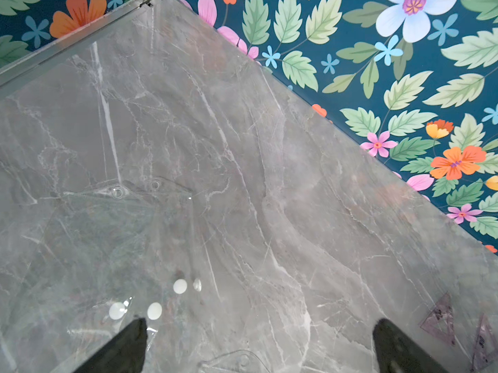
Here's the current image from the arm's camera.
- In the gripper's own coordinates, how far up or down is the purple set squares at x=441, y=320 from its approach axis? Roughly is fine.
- down by 0.24 m
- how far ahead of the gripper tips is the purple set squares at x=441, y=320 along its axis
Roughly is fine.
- 0.18 m
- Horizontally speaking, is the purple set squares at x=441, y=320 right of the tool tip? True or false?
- true
